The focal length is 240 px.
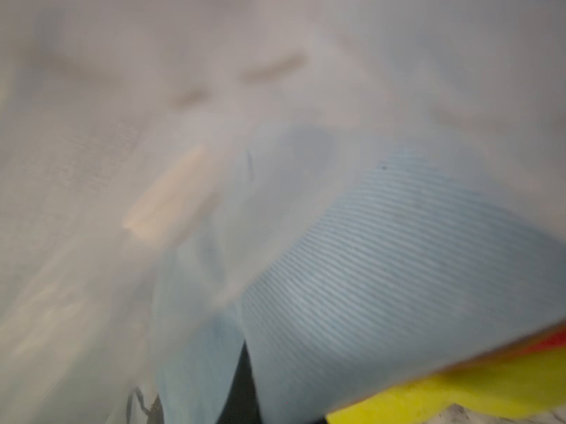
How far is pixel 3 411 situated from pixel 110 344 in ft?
0.699

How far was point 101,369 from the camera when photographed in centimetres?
59.5

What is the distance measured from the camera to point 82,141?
0.460 metres

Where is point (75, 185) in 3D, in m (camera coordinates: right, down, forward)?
(-0.431, -0.052, 0.472)

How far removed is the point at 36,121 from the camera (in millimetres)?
413

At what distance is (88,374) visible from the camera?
0.580m

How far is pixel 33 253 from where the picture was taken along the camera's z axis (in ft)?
1.508

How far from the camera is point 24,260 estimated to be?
45.5cm

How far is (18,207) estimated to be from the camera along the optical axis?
0.429m

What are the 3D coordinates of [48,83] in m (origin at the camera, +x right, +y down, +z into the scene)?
(-0.431, -0.220, 0.408)

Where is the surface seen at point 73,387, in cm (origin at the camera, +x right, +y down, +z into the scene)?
(-51.5, 40.1, 56.7)

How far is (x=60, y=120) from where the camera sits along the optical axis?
43.2 centimetres

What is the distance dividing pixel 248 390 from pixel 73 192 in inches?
23.52

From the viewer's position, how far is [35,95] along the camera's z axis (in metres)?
0.403
